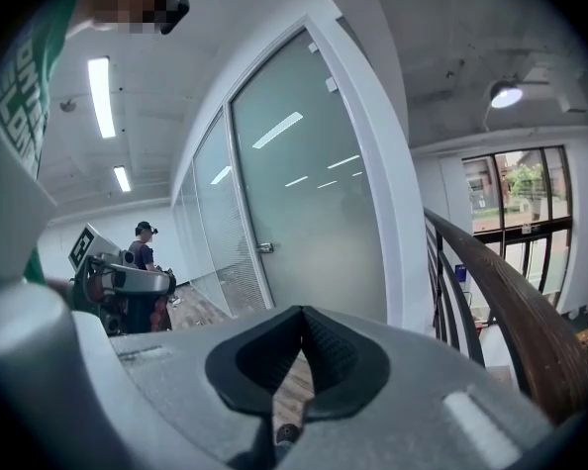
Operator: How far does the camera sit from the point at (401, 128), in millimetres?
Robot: 362 mm.
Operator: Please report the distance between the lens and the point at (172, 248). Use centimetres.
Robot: 392.4 cm.
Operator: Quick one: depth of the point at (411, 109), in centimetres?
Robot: 184.3 cm.
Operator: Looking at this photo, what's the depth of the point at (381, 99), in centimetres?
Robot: 36.8 cm.
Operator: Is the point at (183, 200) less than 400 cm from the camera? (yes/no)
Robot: Yes.
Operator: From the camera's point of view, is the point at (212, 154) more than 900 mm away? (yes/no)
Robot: Yes.
